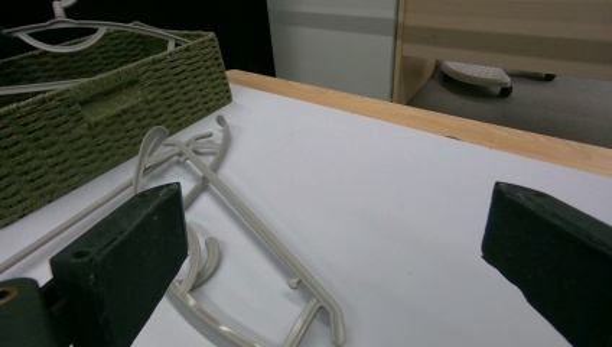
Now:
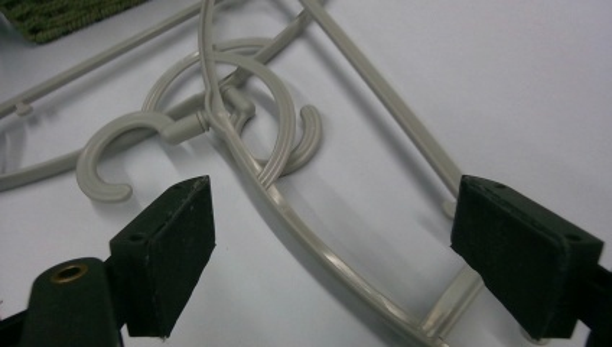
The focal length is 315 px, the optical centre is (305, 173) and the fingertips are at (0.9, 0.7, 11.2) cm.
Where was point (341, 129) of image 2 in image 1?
[233, 248]
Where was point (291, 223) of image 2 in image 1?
[200, 315]
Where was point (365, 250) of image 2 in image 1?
[248, 320]
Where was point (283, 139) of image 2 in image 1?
[193, 262]
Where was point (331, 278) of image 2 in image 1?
[222, 340]
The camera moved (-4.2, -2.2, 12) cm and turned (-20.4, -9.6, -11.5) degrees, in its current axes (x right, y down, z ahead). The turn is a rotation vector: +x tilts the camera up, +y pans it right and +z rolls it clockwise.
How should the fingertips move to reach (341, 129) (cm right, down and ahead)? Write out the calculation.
In image 1: (233, 248)
Lens distortion: small
With the camera's turn undone = (233, 248) rotated by (20.4, 9.6, 11.5) degrees = (286, 124)
Parallax in x = 286 - 341 = -55 px
Pixels from centre = 286 - 305 = -19 px
Depth = (focal length * move right - pixels from centre * move ahead) / parallax = (315 * (-4.2) - (-19) * 12) / (-55) = (-1323 - (-228)) / (-55) = -1095 / (-55) = 19.9 cm
Right of the camera = (x - centre x) * depth / focal length = (341 - 305) * 19.9 / 315 = 2.3 cm
Down from the camera = (y - centre y) * depth / focal length = (129 - 173) * 19.9 / 315 = -2.8 cm
Offset = (right, down, depth) - fingertips = (2.3, -2.8, 19.9) - (0.9, 0.7, 11.2) = (1.4, -3.5, 8.7) cm
Between the fingers? no
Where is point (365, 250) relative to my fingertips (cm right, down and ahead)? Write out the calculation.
In image 1: (248, 320)
Lens distortion: small
With the camera's turn undone = (248, 320) rotated by (20.4, 9.6, 11.5) degrees = (290, 190)
Parallax in x = 290 - 365 = -75 px
Pixels from centre = 290 - 305 = -15 px
Depth = (focal length * move right - pixels from centre * move ahead) / parallax = (315 * (-4.2) - (-15) * 12) / (-75) = (-1323 - (-180)) / (-75) = -1143 / (-75) = 15.2 cm
Right of the camera = (x - centre x) * depth / focal length = (365 - 305) * 15.2 / 315 = 2.9 cm
Down from the camera = (y - centre y) * depth / focal length = (250 - 173) * 15.2 / 315 = 3.7 cm
Offset = (right, down, depth) - fingertips = (2.9, 3.7, 15.2) - (0.9, 0.7, 11.2) = (2.0, 3.0, 4.0) cm
Between the fingers? no
